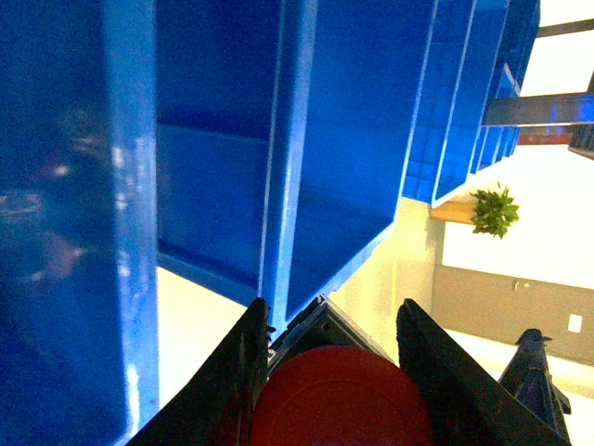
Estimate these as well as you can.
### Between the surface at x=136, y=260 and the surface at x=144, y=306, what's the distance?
2.2 centimetres

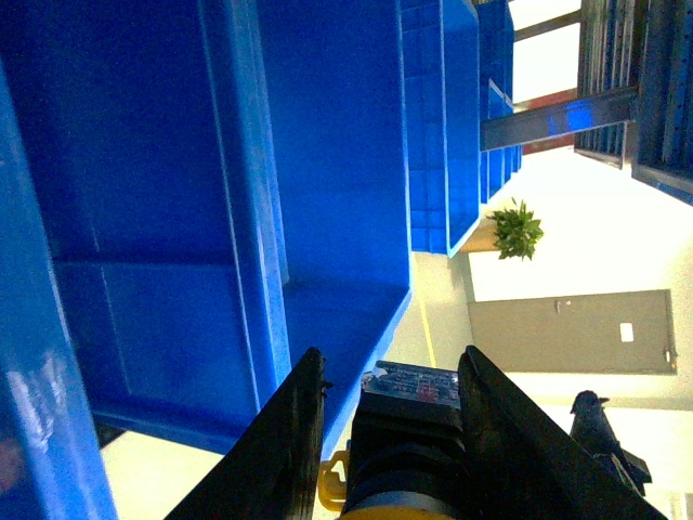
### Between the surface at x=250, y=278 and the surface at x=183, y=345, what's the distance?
6.6 centimetres

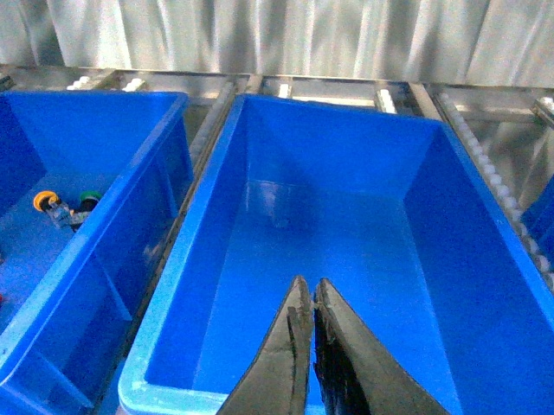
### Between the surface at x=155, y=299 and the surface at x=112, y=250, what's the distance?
11.9 centimetres

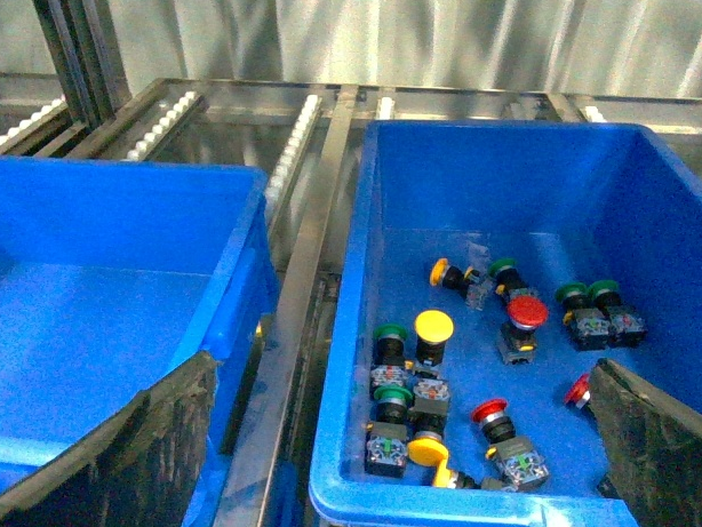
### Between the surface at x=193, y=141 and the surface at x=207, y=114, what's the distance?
7.3 centimetres

